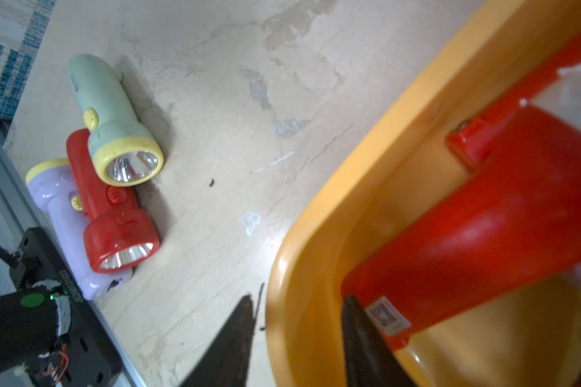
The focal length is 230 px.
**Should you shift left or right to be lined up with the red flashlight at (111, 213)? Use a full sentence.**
Relative to the gripper, the red flashlight at (111, 213) is on the left.

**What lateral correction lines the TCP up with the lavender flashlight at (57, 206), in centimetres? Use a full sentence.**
The left-right offset of the lavender flashlight at (57, 206) with respect to the end effector is 21.3 centimetres to the left.

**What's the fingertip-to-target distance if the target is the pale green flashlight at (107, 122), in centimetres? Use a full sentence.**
The distance from the fingertips to the pale green flashlight at (107, 122) is 19.3 centimetres.

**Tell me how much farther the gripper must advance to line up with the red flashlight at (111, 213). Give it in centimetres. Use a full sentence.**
Measured along the approach axis, the fingertips are short of the red flashlight at (111, 213) by 8.4 centimetres.

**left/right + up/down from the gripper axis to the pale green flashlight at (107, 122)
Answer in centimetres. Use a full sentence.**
The alignment correction needed for the pale green flashlight at (107, 122) in gripper coordinates is 14.9 centimetres to the left and 4.8 centimetres up.

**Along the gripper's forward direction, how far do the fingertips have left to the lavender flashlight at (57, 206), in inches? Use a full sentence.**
The gripper's remaining advance to be level with the lavender flashlight at (57, 206) is 4.2 inches.

